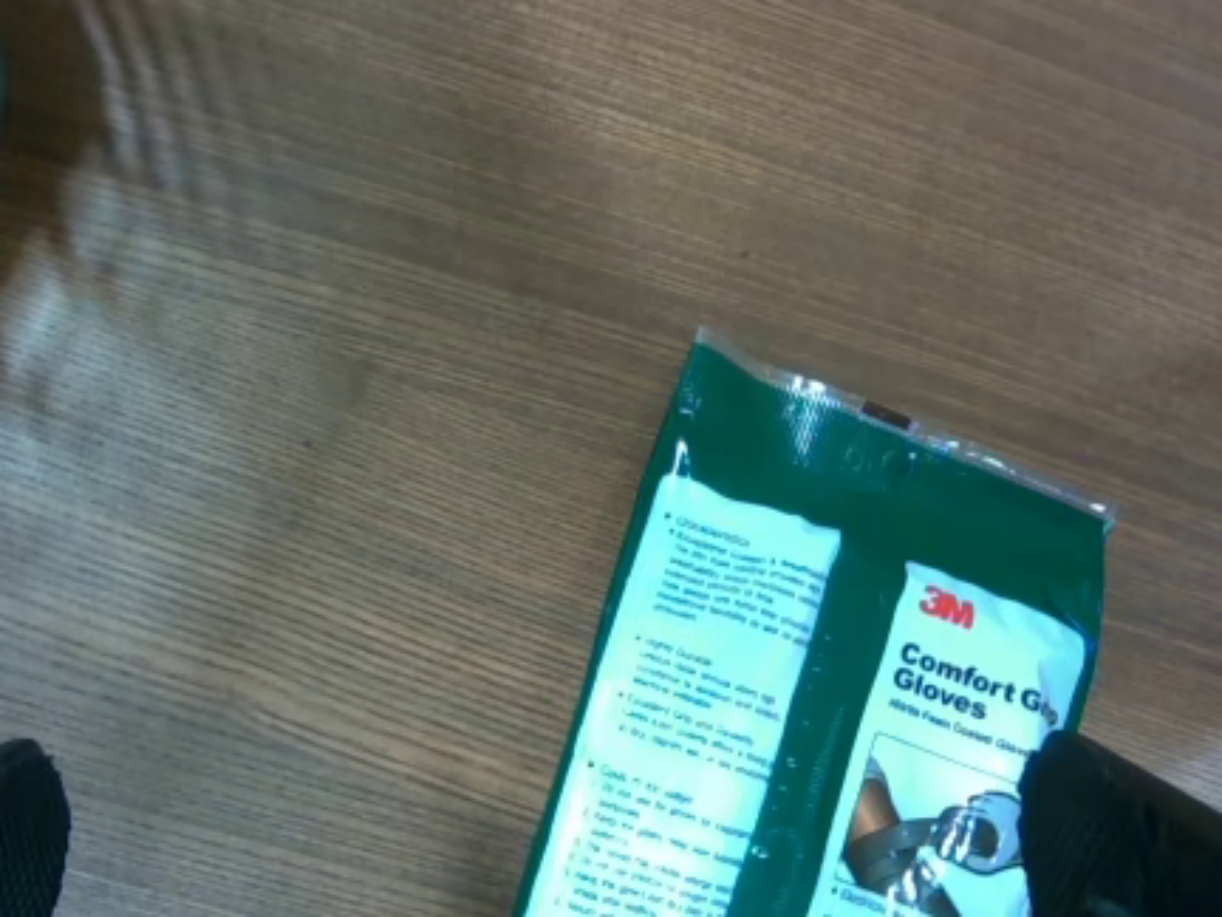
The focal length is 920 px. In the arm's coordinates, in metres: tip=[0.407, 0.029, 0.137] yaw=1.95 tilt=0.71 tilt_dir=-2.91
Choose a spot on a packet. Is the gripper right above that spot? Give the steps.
Packet: pixel (841, 672)
Where the gripper would land: (469, 731)
Offset right in the picture ≈ 0.096 m
Offset up in the picture ≈ 0.016 m
Picture right, in the arm's axes = (cos(yaw), sin(yaw)) = (cos(1.95), sin(1.95)) = (-0.370, 0.929)
Picture up, in the arm's axes = (-sin(yaw), cos(yaw)) = (-0.929, -0.370)
Move = offset right * picture right + offset up * picture up = 0.096 * (-0.370, 0.929) + 0.016 * (-0.929, -0.370) = (-0.050, 0.083) m
New position = tip + move = (0.407, 0.029) + (-0.050, 0.083) = (0.357, 0.112) m
Distance to move = sqrt((-0.050)^2 + 0.083^2) = 0.097 m
Lined up (within 0.02 m)? 0.097 >= 0.02, so no
